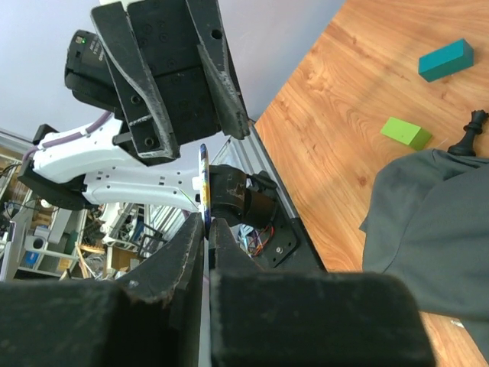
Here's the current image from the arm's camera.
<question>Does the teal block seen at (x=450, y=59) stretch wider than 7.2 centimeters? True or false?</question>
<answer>False</answer>
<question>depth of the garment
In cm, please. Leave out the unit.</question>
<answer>30.1</answer>
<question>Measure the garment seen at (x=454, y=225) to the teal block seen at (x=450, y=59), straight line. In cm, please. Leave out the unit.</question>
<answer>20.6</answer>
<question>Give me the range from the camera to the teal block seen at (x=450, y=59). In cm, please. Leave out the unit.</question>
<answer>37.8</answer>
